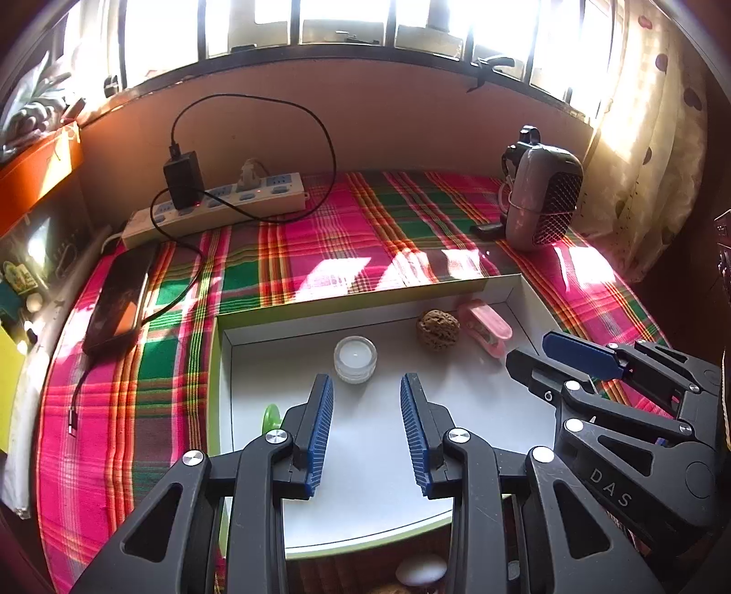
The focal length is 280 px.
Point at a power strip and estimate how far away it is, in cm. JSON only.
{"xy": [219, 210], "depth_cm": 28.7}
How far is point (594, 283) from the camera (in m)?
0.28
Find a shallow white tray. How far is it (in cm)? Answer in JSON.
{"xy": [535, 302], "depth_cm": 20.0}
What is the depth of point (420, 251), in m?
0.28
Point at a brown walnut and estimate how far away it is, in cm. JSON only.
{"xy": [437, 330], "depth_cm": 18.3}
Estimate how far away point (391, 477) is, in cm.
14.1
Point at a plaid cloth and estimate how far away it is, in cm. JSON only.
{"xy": [320, 247], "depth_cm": 27.8}
